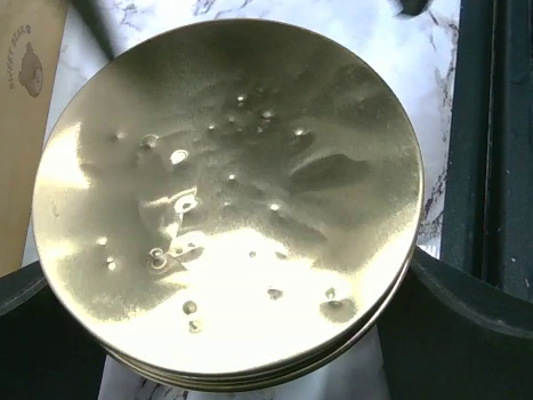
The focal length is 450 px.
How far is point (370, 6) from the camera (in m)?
0.200
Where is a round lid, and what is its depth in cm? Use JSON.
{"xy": [231, 206], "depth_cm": 8.8}
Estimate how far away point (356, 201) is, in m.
0.088
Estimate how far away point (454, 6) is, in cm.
19.8
